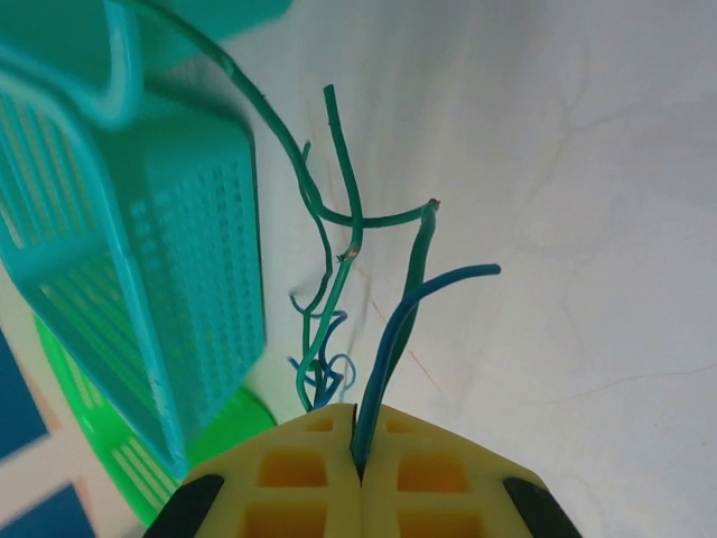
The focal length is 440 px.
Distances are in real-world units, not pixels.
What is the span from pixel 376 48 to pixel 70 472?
82.5 centimetres

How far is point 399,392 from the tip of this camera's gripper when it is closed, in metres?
0.188

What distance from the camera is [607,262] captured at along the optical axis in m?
0.165

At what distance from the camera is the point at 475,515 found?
2.30 inches

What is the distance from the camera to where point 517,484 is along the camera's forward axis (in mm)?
62

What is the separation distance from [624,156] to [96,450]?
697mm

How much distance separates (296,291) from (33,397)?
52.4cm

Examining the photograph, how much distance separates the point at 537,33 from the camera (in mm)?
151

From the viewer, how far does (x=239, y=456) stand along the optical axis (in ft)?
0.226

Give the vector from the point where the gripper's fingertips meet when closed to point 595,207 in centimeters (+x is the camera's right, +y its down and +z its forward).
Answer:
(8.6, -5.6, 6.6)

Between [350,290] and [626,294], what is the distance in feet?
0.486

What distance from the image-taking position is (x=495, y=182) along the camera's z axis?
0.182 meters

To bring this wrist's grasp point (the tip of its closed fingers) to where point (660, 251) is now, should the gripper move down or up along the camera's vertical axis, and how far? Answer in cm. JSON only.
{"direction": "up", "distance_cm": 4.0}

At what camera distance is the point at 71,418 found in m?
0.665

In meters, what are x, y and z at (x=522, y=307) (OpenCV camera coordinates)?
(0.074, 0.017, 0.195)

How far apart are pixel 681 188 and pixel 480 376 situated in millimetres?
125

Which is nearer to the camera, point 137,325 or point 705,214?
point 705,214

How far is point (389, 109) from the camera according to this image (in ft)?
0.661

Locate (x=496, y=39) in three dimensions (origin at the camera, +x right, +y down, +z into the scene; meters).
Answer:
(0.052, -0.084, 0.160)

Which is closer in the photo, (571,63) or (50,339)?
(571,63)

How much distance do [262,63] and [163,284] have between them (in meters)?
0.132

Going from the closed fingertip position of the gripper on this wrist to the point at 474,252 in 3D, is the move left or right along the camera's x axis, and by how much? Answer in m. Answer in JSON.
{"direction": "right", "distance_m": 0.053}

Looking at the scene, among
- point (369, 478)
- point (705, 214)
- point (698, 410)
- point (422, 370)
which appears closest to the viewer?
point (369, 478)

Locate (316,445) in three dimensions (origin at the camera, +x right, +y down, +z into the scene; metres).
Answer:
(-0.007, 0.029, 0.073)

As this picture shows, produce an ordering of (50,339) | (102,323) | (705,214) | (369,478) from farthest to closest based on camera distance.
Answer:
(50,339)
(102,323)
(705,214)
(369,478)

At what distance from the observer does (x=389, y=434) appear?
0.077m
